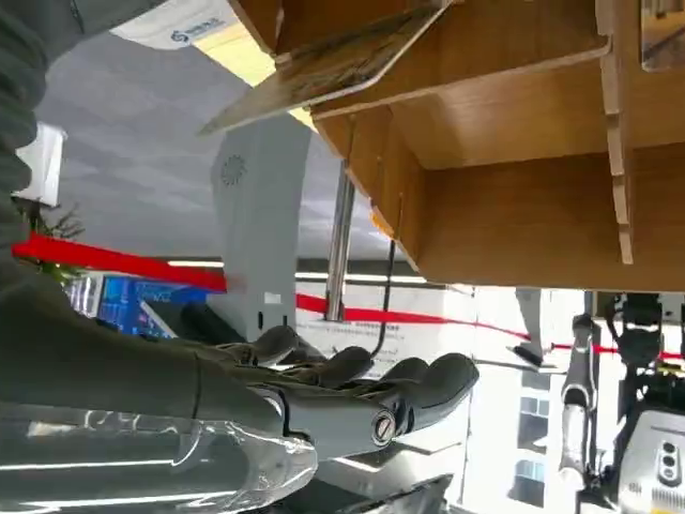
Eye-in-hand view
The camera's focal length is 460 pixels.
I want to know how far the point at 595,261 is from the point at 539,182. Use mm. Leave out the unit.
45
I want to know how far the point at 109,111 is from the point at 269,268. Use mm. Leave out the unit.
1509
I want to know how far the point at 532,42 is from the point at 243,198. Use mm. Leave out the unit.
1175
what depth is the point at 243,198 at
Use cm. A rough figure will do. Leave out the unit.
126
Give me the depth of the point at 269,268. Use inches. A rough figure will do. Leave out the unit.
50
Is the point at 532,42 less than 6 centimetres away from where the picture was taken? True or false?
False.
